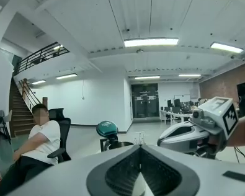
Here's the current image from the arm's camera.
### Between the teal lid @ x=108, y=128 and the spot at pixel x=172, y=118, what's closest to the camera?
The teal lid @ x=108, y=128.

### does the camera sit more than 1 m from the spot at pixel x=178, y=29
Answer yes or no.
Yes.

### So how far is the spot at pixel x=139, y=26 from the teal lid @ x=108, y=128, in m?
2.33 m.

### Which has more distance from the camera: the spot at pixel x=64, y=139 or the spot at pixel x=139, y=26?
The spot at pixel x=139, y=26.

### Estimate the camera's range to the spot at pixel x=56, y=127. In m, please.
1.01 m.

